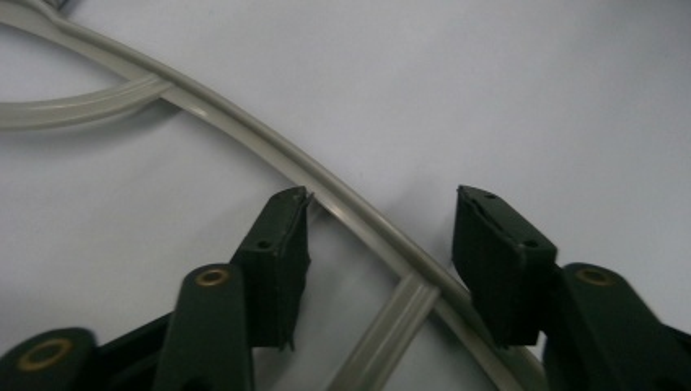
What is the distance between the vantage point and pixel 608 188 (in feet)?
0.40

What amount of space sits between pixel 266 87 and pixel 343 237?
0.06 metres

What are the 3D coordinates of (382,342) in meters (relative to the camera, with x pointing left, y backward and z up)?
(-0.009, -0.086, -0.036)

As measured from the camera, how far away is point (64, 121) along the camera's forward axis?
10.0cm

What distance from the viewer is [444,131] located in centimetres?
12.6

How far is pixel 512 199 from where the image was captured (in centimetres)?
11.9

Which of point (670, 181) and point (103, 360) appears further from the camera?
point (670, 181)

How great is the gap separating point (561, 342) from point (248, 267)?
0.198 feet

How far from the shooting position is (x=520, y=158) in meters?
0.12

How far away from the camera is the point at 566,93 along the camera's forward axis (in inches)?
5.28

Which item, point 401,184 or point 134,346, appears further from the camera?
point 401,184

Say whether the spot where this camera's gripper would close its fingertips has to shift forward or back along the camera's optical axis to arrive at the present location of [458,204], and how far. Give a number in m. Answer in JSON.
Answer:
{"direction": "back", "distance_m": 0.023}

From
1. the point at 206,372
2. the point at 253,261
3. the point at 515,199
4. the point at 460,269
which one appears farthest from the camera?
the point at 515,199

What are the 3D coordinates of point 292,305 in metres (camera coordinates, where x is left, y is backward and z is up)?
(0.012, -0.078, -0.024)

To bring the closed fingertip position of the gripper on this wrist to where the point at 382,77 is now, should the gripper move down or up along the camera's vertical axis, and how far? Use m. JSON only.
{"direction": "up", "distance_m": 0.051}

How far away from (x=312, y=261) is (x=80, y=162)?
3.27 inches

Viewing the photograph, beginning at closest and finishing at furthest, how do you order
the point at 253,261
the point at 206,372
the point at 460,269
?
the point at 206,372
the point at 253,261
the point at 460,269

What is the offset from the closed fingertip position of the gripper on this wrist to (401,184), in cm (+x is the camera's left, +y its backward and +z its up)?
(-0.9, -0.6, 1.1)

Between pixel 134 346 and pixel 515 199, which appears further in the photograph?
pixel 515 199

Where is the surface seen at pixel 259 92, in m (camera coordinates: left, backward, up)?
(0.031, -0.126, 0.037)

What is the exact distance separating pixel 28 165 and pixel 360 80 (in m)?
0.11

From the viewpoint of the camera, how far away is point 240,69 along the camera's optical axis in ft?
0.42

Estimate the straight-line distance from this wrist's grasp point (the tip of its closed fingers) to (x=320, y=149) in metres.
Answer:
0.03

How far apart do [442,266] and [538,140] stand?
0.07 metres

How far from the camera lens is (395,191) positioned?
0.388ft

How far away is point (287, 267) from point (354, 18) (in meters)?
0.11

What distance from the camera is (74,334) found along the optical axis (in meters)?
0.06
